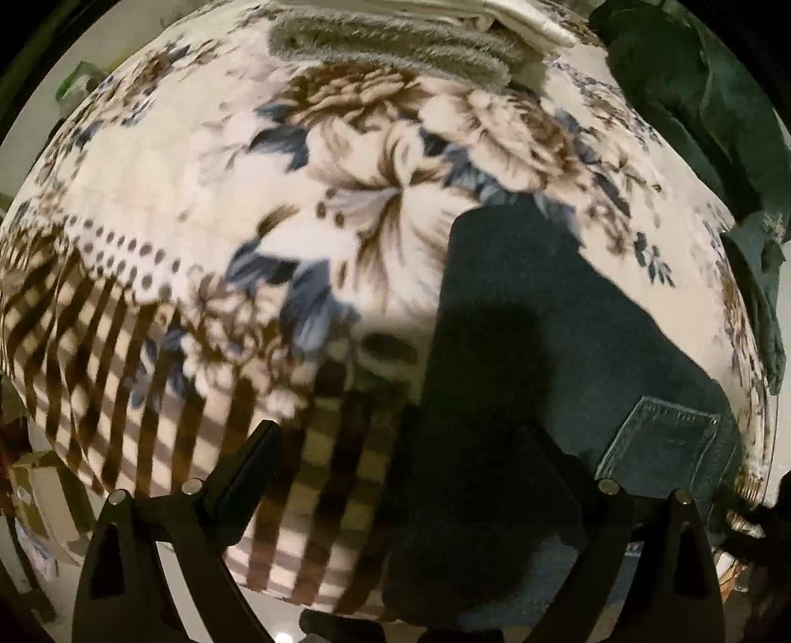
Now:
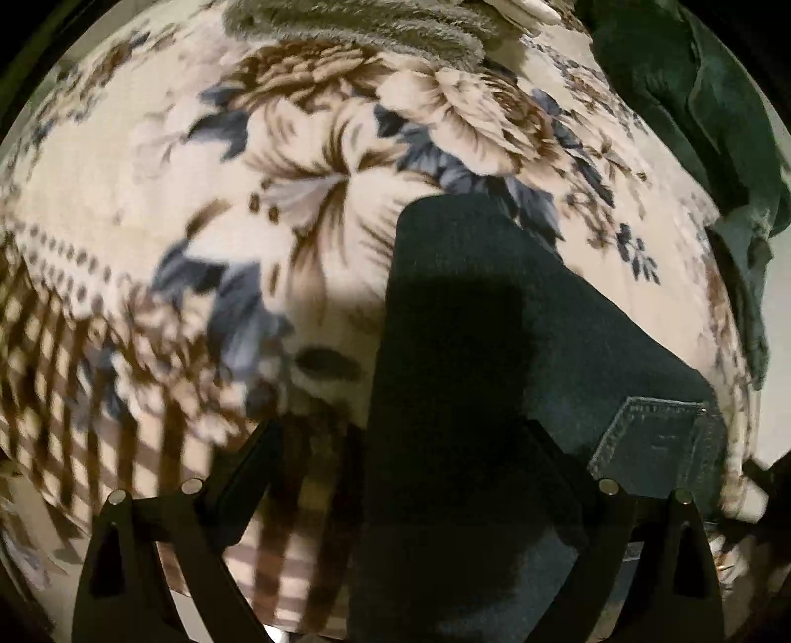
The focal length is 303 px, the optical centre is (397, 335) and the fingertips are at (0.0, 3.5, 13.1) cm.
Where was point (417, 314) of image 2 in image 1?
[463, 315]
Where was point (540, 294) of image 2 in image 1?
[566, 298]
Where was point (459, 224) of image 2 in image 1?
[503, 234]
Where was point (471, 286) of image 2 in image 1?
[510, 289]
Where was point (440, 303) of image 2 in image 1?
[484, 304]
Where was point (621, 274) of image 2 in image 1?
[638, 278]
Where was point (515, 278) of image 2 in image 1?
[547, 282]
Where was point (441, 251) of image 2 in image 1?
[483, 255]
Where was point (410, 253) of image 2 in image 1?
[457, 257]
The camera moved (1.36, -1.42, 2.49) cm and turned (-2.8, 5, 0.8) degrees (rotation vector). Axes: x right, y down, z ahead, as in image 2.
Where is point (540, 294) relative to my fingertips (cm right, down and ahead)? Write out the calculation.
Match in image 1: (566, 298)
Lens distortion: too large to triangulate
Depth ≈ 14.9 cm
Right of the camera ≈ 7.7 cm
Down from the camera ≈ -2.2 cm
From the fingertips = (right, down, depth) − fingertips = (7.7, -2.2, 14.9) − (0.0, 3.5, 13.1) = (7.7, -5.7, 1.8) cm
Between the fingers? no
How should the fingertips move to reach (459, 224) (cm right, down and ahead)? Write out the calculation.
Match in image 1: (503, 234)
Lens distortion: small
With the camera's turn undone = (503, 234) rotated by (2.8, -5, -0.8) degrees = (474, 219)
Disparity in x = 474 − 459 = 15 px
Pixels from centre = 474 − 397 = 77 px
Depth = (focal length × move right − pixels from centre × move ahead) ÷ disparity = (303 × 1.36 − 77 × 2.49) ÷ 15 = (412.08 − 191.73) ÷ 15 = 220.35 ÷ 15 = 14.7 cm
Right of the camera ≈ 3.2 cm
Down from the camera ≈ -5.8 cm
From the fingertips = (right, down, depth) − fingertips = (3.2, -5.8, 14.7) − (0.0, 3.5, 13.1) = (3.2, -9.3, 1.6) cm
Between the fingers? no
